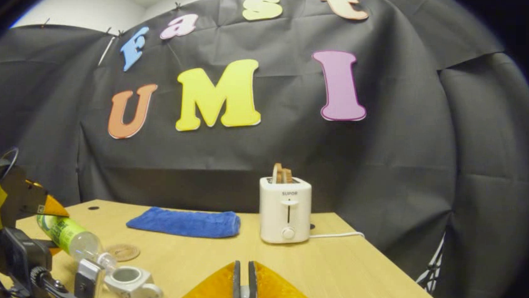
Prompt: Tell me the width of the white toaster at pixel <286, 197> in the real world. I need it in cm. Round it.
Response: 12cm wide.

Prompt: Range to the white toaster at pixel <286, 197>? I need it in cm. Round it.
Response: Estimated at 45cm.

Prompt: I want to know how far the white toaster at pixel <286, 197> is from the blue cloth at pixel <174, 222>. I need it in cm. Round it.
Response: Approximately 36cm.

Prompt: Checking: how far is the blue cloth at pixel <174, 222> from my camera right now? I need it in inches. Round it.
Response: About 23in.

